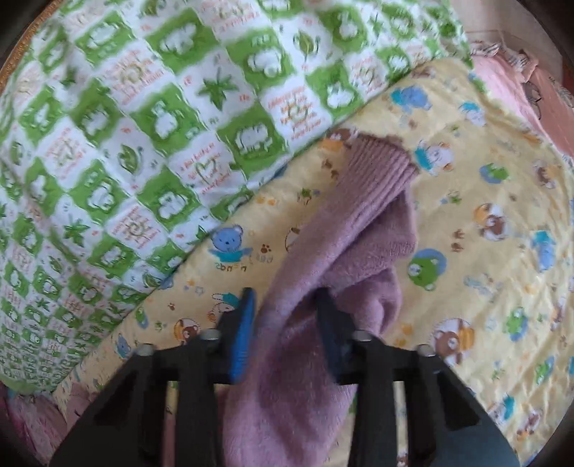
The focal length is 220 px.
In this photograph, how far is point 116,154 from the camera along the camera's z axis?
0.401 feet

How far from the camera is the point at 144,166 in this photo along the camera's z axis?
0.135 metres

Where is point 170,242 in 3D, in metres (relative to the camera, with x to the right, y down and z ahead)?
(-0.098, 0.005, 0.172)

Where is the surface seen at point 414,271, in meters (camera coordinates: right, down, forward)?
(0.082, 0.022, 0.121)

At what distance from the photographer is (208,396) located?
0.047m

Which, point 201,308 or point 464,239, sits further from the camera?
point 201,308

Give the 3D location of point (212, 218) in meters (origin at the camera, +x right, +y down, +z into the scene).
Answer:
(-0.059, -0.014, 0.174)

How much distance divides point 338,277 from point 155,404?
102 mm

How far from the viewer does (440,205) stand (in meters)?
0.126

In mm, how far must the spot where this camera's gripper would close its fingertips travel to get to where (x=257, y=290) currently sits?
30

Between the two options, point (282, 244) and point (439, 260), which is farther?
point (282, 244)

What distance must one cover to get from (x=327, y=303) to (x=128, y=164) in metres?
0.165

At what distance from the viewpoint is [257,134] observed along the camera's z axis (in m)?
0.157

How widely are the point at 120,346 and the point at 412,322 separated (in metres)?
0.297

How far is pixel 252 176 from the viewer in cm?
17.0

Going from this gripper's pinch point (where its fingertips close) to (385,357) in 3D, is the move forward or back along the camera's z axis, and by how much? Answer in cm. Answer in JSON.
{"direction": "back", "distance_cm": 6.9}

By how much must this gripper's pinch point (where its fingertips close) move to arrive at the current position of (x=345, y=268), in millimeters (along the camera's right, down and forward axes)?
(30, -20, -18)

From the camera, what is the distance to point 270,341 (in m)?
0.124

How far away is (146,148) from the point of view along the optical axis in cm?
13.1

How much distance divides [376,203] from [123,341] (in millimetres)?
284

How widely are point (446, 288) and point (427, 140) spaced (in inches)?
4.67

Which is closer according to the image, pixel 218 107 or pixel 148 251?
pixel 218 107

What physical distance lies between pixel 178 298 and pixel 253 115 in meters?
0.163

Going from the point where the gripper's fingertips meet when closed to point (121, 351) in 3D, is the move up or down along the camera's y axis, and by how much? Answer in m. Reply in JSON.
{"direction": "down", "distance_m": 0.102}

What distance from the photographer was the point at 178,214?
6.42 inches
